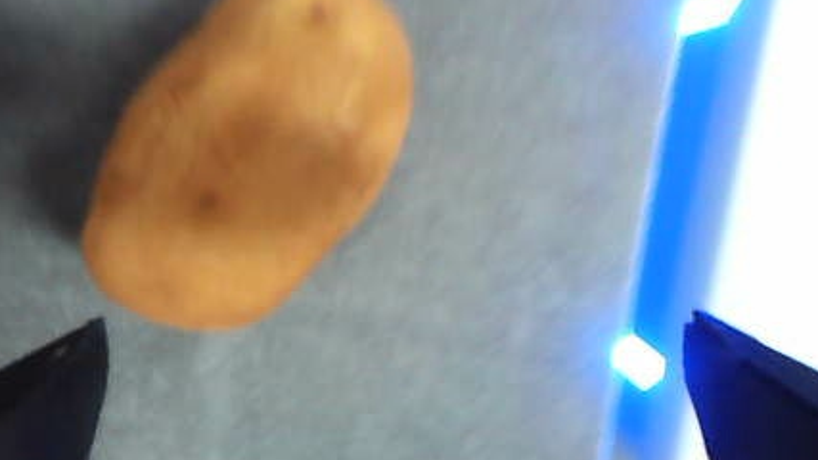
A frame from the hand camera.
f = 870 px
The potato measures 0.059 m across.
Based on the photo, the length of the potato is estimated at 0.097 m.
